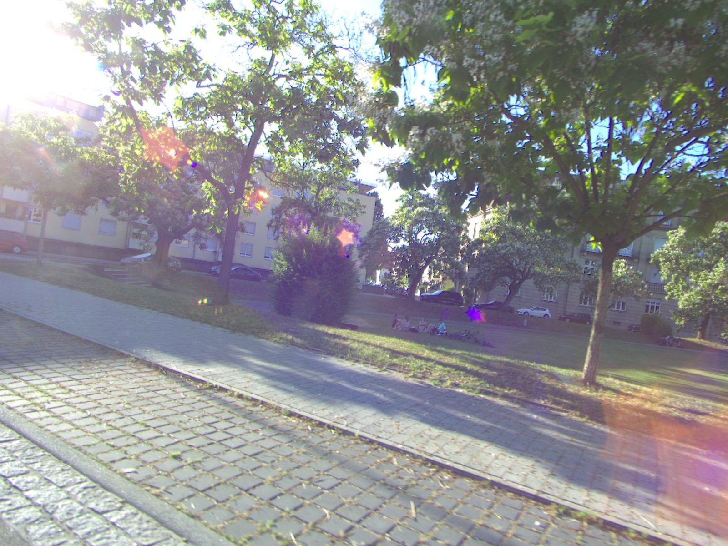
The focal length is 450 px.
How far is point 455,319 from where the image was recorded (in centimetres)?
3903

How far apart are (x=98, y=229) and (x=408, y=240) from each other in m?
33.9

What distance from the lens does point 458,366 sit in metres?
7.50

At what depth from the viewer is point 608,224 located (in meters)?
6.22

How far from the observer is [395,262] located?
43183 mm

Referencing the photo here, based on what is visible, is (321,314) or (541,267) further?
(541,267)

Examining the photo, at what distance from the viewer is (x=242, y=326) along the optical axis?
31.3 feet

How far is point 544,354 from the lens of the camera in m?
20.9

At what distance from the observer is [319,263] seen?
13155 millimetres

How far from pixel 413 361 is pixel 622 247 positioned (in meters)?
3.67

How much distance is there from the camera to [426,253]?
37.2 meters

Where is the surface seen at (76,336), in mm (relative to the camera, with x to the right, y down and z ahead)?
(-4534, 969, 7365)

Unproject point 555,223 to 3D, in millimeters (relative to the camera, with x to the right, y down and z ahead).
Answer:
(3008, -742, 6882)

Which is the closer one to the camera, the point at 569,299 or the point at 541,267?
the point at 541,267

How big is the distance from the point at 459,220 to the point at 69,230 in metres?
51.4

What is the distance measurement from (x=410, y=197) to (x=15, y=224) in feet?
164

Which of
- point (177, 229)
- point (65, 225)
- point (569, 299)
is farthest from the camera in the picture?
point (569, 299)

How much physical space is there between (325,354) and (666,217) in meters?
5.75

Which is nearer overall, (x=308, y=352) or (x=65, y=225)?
(x=308, y=352)

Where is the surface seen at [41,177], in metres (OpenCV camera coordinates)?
(-11.22, -3.21, 16.45)

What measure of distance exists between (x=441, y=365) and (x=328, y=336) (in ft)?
8.85

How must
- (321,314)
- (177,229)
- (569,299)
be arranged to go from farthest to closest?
(569,299) → (177,229) → (321,314)

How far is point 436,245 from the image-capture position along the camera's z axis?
39428 millimetres
